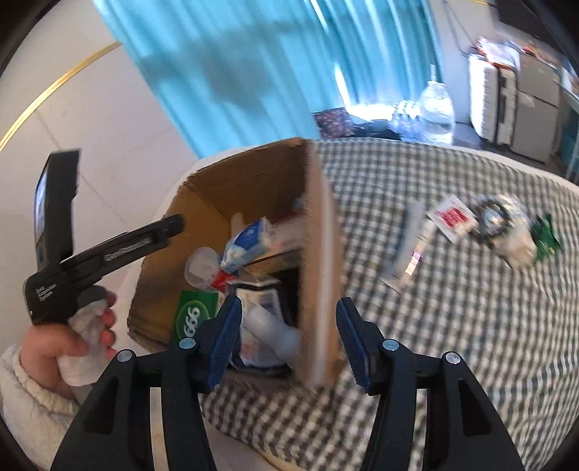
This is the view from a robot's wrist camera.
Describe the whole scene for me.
An open brown box holding a mix of small packets and containers sits on a checked cloth, with a few more small items lying to its right. Black gripper fingers reach in from the bottom of the view, and on the left a hand is holding another black device marked "DAS". Behind them are a bright blue curtain, a large clear bottle and some luggage-like cases.

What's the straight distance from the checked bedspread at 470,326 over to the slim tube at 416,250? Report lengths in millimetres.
130

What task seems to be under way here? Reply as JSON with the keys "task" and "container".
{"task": "moving small items between the checked cloth and a box", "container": "open brown box"}

